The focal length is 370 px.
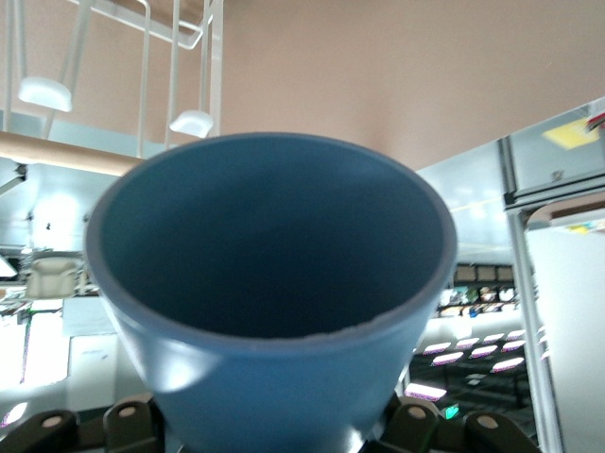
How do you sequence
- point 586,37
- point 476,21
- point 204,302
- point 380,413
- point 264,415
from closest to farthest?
1. point 264,415
2. point 380,413
3. point 204,302
4. point 476,21
5. point 586,37

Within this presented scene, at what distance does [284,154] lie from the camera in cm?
13.5

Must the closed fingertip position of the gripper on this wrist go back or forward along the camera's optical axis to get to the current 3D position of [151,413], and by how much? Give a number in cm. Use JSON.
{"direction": "back", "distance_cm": 5.3}

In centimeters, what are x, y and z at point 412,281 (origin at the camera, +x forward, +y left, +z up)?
(11.9, -3.5, -1.7)

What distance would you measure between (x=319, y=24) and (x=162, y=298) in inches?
12.90

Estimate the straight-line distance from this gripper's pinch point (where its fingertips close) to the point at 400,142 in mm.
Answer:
553

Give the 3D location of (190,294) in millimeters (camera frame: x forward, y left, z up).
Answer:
(146, 46, -26)

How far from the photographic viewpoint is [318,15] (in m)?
0.347

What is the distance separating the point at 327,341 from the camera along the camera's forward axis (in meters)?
0.073

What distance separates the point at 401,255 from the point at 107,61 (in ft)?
1.340

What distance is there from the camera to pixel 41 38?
34.0 cm

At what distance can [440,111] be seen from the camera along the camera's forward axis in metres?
0.532

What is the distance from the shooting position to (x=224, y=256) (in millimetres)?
149

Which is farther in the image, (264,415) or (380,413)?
(380,413)

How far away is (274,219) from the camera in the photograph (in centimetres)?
14.4

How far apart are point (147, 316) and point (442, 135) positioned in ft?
2.033

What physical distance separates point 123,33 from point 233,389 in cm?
38.2

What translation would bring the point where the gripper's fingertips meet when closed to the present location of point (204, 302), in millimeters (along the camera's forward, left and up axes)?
(-12, 31, 32)

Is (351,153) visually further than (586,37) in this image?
No

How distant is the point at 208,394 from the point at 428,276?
0.068m

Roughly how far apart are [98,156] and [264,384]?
20.5 centimetres

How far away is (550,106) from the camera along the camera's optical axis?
519 mm

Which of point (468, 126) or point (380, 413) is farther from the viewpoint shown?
point (468, 126)

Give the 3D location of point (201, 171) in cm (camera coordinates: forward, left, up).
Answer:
(12.9, 3.7, 2.1)

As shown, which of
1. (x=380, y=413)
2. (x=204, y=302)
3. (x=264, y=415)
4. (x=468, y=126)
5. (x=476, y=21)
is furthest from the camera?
(x=468, y=126)

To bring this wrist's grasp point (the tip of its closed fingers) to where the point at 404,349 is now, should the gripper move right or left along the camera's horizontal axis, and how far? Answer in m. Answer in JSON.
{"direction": "right", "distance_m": 0.035}

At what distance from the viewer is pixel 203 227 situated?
5.38 inches
